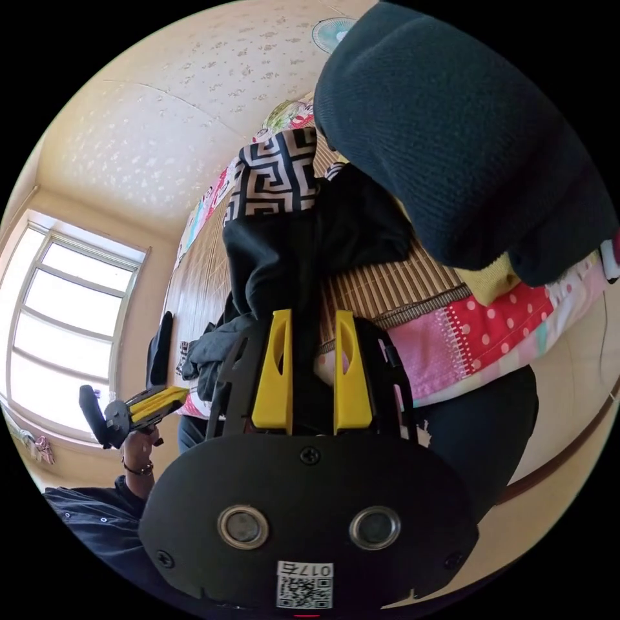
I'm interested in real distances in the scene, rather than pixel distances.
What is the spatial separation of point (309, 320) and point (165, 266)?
213.1cm

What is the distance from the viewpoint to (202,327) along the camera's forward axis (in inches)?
18.98

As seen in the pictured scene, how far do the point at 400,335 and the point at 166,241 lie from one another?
2.45 meters

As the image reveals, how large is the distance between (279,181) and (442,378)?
0.872 ft

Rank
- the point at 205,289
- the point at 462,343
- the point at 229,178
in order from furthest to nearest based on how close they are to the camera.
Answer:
1. the point at 229,178
2. the point at 205,289
3. the point at 462,343

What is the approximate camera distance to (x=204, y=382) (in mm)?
323

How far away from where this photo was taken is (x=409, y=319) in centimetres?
16.3

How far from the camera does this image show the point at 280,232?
0.19 metres

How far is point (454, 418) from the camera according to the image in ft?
0.45

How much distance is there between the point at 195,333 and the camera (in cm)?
51.5

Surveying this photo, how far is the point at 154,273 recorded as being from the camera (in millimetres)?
1439

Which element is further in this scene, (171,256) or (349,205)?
(171,256)

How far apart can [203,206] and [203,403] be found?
1511 mm

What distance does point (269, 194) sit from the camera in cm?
17.9

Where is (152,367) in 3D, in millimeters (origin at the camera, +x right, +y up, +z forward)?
(-744, -236, 632)

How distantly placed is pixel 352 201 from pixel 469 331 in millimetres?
186

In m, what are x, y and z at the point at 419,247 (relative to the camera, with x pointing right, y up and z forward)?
(0.120, 0.077, 0.172)

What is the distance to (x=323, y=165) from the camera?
1.093ft

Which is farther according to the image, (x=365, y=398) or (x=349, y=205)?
(x=349, y=205)

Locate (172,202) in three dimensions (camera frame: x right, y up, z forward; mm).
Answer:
(-1419, 1165, 1307)

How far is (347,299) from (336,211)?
0.10 m

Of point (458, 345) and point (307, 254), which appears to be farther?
point (307, 254)

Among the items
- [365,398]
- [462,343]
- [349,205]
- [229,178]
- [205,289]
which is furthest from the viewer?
[229,178]
